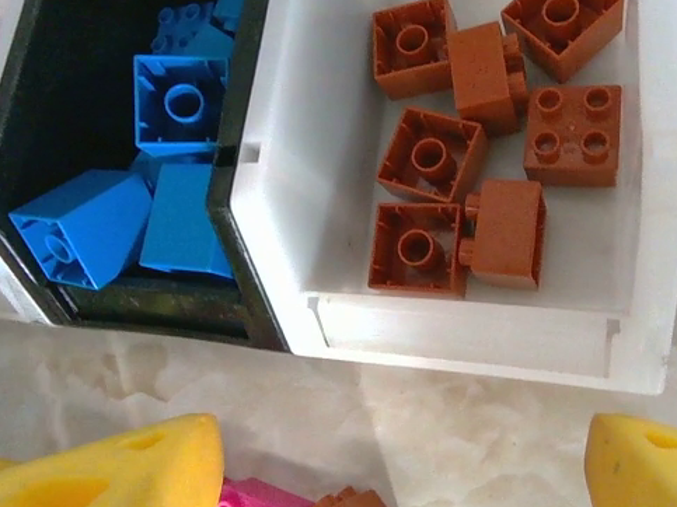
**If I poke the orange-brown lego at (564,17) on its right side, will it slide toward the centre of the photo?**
yes

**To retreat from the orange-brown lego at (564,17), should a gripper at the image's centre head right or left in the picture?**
left

